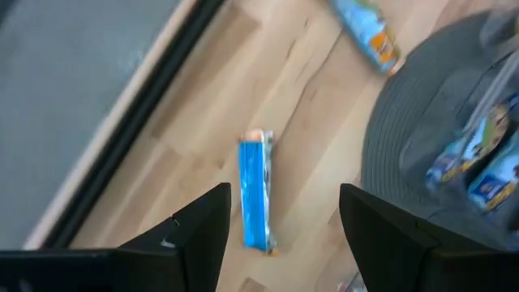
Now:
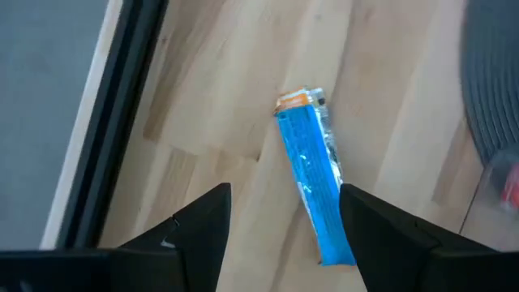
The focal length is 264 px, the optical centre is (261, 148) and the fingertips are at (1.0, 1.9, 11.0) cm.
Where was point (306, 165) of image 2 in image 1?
[248, 179]
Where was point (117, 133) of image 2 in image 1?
[134, 130]
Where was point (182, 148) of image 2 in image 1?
[173, 148]
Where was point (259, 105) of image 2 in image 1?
[232, 132]
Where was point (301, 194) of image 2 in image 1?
[241, 197]
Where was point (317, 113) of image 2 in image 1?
[263, 149]
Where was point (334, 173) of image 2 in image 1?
[263, 189]
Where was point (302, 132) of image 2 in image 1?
[251, 158]
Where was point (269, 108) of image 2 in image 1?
[237, 135]
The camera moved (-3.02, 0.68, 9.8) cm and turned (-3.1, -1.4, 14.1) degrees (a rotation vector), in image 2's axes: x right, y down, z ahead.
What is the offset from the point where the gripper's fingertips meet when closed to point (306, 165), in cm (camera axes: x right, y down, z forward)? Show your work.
In image 1: (248, 179)
Lens distortion: small
Without the rotation = (248, 179) rotated by (3.1, 1.4, -14.1) degrees = (261, 166)
Shift in x = 261 − 306 = -45 px
Pixels from centre = 261 − 261 = 0 px
Depth = (focal length × move right − pixels from centre × move ahead) / shift = (264 × (-3.02) − 0 × 9.8) / (-45) = (-797.28 − 0) / (-45) = -797.28 / (-45) = 17.7 cm
Right of the camera = (x − centre x) × depth / focal length = (306 − 261) × 17.7 / 264 = 3.0 cm
Down from the camera = (y − centre y) × depth / focal length = (165 − 148) × 17.7 / 264 = 1.1 cm
From the fingertips = (right, down, depth) − fingertips = (3.0, 1.1, 17.7) − (1.0, 1.9, 11.0) = (2.0, -0.8, 6.7) cm
Between the fingers? no
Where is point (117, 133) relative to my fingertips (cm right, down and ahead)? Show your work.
In image 1: (134, 130)
Lens distortion: small
Without the rotation = (134, 130) rotated by (3.1, 1.4, -14.1) degrees = (139, 146)
Shift in x = 139 − 117 = 22 px
Pixels from centre = 139 − 261 = -122 px
Depth = (focal length × move right − pixels from centre × move ahead) / shift = (264 × (-3.02) − (-122) × 9.8) / 22 = (-797.28 − (-1195.6)) / 22 = 398.32 / 22 = 18.1 cm
Right of the camera = (x − centre x) × depth / focal length = (117 − 261) × 18.1 / 264 = -9.9 cm
Down from the camera = (y − centre y) × depth / focal length = (133 − 148) × 18.1 / 264 = -1.0 cm
From the fingertips = (right, down, depth) − fingertips = (-9.9, -1.0, 18.1) − (1.0, 1.9, 11.0) = (-10.9, -2.9, 7.1) cm
Between the fingers? no
